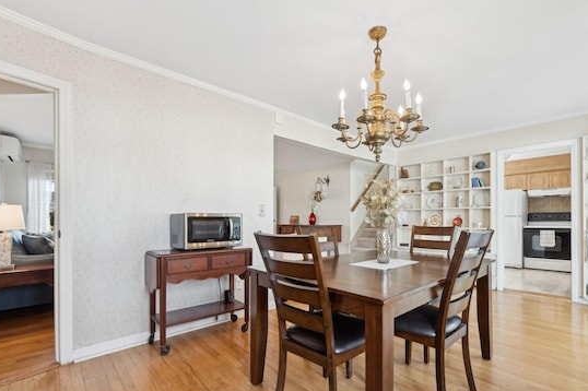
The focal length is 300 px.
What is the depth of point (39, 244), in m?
3.262
